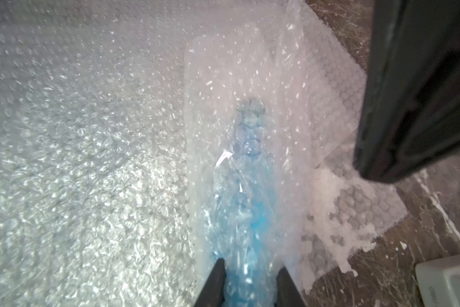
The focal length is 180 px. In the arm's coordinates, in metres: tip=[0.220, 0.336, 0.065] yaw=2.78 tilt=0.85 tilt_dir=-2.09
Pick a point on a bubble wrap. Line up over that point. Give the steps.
Bubble wrap: pixel (96, 170)
Where the gripper would land: (236, 258)
Gap right in the image ≈ -0.119 m
Gap up in the image ≈ 0.063 m
Image right, in the arm's axes = (cos(yaw), sin(yaw)) = (cos(2.78), sin(2.78)) = (-0.935, 0.354)
Image up, in the arm's axes = (-sin(yaw), cos(yaw)) = (-0.354, -0.935)
Move = gap right × image right + gap up × image up = -0.119 × (-0.935, 0.354) + 0.063 × (-0.354, -0.935) = (0.089, -0.101) m
New position = tip + move = (0.220, 0.336) + (0.089, -0.101) = (0.309, 0.235) m
Distance to move = √(0.089² + (-0.101)²) = 0.135 m
Lined up to begin with (within 0.02 m)? 0.135 ≥ 0.02, so no
